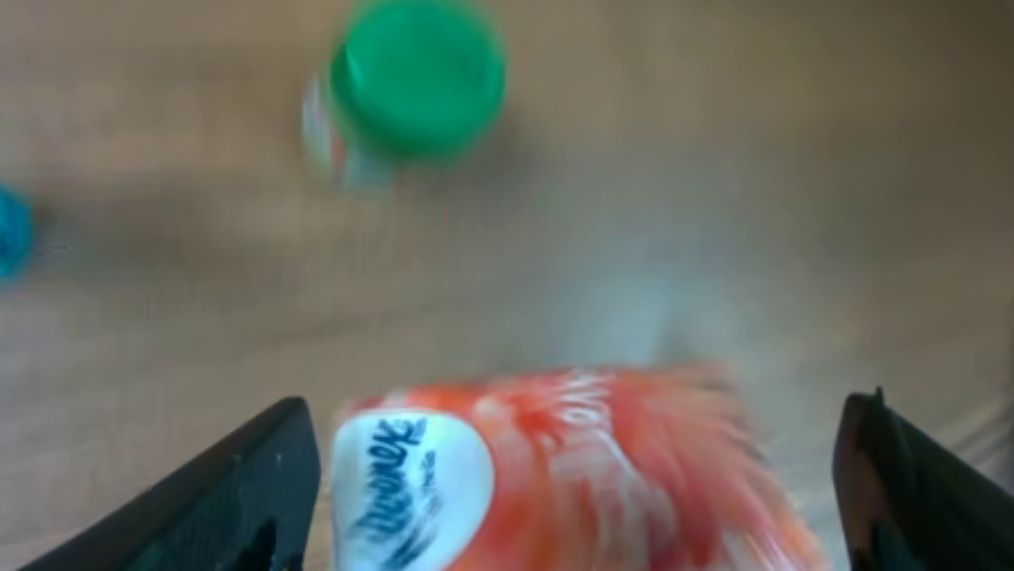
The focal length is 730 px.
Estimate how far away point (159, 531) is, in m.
0.06
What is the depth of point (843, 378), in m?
0.49
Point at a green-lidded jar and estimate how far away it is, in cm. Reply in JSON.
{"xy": [408, 90], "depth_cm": 28.4}
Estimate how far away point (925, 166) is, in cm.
62.8
